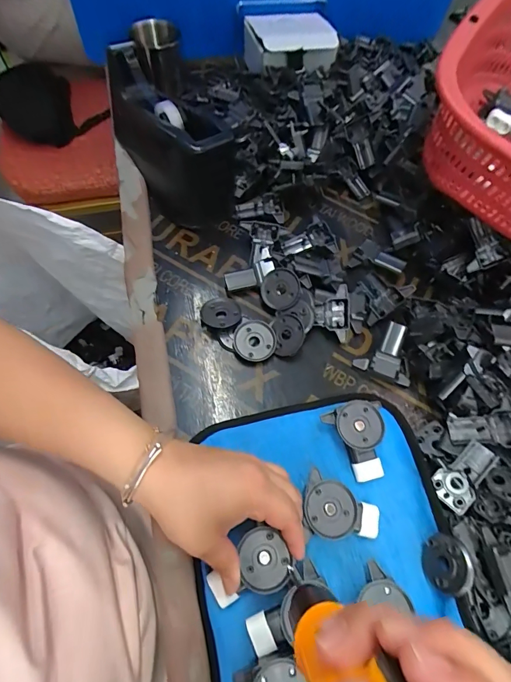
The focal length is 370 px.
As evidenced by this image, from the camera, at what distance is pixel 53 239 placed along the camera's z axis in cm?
51.2

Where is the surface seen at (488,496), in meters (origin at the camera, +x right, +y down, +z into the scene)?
(0.204, 0.136, 0.327)

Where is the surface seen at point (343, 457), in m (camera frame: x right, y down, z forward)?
(0.081, 0.106, 0.341)

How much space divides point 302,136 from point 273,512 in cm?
43.3

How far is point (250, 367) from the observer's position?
1.238 feet

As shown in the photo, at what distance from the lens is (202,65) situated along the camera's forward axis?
23.46 inches

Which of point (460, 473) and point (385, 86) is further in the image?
point (385, 86)

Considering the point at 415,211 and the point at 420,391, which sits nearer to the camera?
the point at 420,391

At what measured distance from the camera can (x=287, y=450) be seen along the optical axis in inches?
13.65

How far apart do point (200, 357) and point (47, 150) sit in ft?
2.73

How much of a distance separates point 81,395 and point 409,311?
32.9 centimetres

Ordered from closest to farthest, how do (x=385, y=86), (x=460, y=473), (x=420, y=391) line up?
(x=460, y=473)
(x=420, y=391)
(x=385, y=86)

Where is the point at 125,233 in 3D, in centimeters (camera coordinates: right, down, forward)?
(-15.1, -12.5, 43.5)

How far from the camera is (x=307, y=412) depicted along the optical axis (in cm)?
35.6

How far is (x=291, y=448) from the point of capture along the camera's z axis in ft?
1.14

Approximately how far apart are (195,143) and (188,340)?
7.63 inches

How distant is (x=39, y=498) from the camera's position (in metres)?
0.28

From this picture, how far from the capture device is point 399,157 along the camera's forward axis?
1.524 feet

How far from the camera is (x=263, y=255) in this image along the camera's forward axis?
41.7 centimetres

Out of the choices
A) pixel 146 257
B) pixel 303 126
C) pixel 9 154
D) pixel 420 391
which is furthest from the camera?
pixel 9 154

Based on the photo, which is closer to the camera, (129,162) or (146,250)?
(146,250)

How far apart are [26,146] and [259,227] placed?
2.659 ft

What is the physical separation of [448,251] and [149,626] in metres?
0.47
